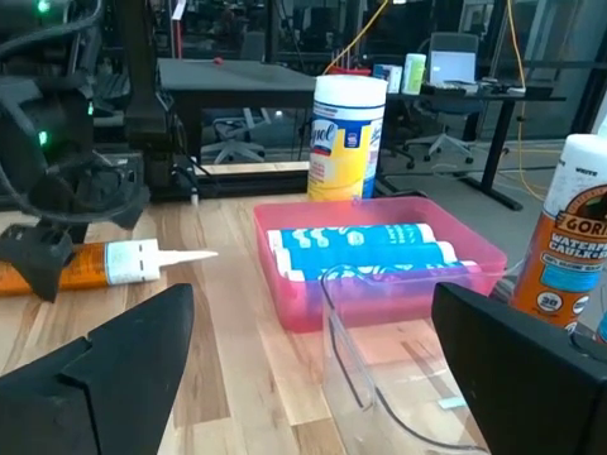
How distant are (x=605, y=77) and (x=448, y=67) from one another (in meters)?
3.013

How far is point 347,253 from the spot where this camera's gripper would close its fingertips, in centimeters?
39.6

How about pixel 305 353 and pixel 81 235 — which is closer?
pixel 305 353

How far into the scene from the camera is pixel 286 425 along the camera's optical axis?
1.050ft

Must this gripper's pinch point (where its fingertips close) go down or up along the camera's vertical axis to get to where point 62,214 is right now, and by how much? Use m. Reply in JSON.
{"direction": "up", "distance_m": 0.031}

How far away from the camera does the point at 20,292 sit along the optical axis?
0.426 m

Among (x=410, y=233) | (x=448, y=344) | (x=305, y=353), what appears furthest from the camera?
(x=410, y=233)

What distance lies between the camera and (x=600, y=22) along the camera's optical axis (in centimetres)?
454.5

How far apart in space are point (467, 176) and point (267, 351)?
140.81 inches

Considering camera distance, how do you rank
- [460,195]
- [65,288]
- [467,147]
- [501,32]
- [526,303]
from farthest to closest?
[467,147] > [501,32] > [460,195] > [65,288] > [526,303]

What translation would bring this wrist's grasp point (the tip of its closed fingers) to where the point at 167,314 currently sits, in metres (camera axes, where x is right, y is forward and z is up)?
(-0.034, -0.024, 0.001)

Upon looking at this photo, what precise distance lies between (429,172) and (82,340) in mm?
3883

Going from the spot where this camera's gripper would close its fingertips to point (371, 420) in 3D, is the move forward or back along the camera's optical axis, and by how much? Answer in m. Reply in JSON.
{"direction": "forward", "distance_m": 0.221}

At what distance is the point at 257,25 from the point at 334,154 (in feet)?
11.546

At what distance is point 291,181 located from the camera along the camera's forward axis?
0.788 meters

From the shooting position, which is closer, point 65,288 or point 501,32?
point 65,288

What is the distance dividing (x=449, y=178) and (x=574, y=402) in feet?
12.443

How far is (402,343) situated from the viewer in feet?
1.365

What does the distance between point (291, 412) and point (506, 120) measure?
10.605ft

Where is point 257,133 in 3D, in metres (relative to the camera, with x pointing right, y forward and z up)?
(-0.415, 3.672, 0.842)

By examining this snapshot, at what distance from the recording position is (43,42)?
306 millimetres

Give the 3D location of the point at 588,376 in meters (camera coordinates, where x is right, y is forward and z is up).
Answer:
(0.042, 0.063, -0.022)

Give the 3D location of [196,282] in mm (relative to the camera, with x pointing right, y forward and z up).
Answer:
(-128, 486, -66)

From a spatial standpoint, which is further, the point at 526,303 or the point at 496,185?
the point at 496,185

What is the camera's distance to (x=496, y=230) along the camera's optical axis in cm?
273.1

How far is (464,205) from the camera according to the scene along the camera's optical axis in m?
3.080

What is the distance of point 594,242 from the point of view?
0.289m
